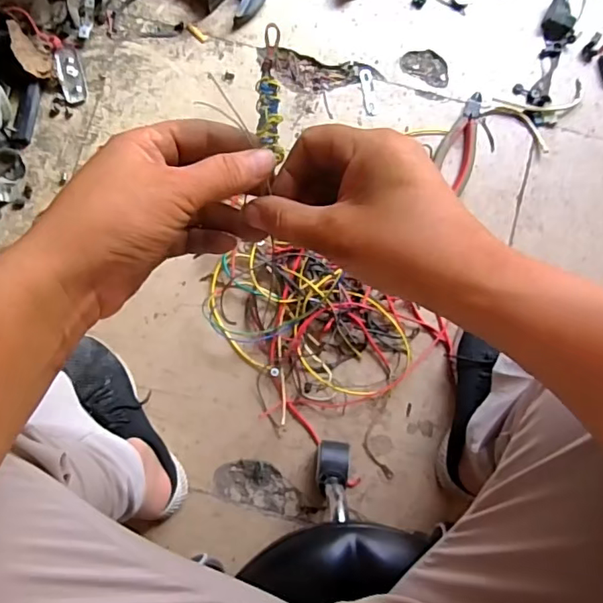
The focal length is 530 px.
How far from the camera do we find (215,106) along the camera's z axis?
0.725 metres

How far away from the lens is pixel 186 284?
2.289 ft

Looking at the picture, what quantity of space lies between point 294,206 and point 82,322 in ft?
0.384

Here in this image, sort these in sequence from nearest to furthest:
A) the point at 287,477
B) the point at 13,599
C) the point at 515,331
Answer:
the point at 515,331 < the point at 13,599 < the point at 287,477

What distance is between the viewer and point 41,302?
0.219 m

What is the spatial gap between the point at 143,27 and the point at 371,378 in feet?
1.897

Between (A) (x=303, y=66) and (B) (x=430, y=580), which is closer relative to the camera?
(B) (x=430, y=580)

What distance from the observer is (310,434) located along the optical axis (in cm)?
68.4

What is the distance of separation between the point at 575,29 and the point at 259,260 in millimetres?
546

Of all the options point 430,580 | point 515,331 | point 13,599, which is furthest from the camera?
point 430,580

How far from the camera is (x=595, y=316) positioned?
8.92 inches

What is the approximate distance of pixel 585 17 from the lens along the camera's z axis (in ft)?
2.460

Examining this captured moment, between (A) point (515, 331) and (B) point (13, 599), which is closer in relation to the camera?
(A) point (515, 331)

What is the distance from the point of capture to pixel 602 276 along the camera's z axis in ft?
2.377

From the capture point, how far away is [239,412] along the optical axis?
0.688 metres

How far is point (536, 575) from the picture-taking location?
343 mm

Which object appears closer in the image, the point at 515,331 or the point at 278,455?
the point at 515,331

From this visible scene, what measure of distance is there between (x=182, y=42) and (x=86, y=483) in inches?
23.36

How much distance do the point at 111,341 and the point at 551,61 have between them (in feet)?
2.335

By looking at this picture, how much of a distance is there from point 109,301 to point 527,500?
0.287 meters

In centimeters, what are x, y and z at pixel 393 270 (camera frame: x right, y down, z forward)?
(4.2, -1.4, 24.7)

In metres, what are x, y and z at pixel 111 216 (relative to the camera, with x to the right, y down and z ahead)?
(-0.084, -0.038, 0.228)

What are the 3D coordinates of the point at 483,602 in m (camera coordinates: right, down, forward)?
(0.121, 0.201, 0.370)
